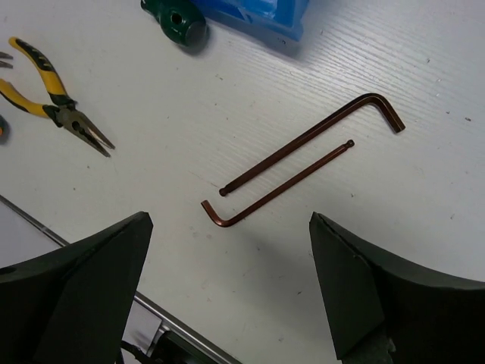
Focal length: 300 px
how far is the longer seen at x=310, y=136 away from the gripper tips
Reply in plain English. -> It measures 13 centimetres.
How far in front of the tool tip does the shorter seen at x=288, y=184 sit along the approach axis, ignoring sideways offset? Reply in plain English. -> 9 centimetres along the approach axis.
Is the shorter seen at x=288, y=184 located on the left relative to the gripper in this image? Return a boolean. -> false
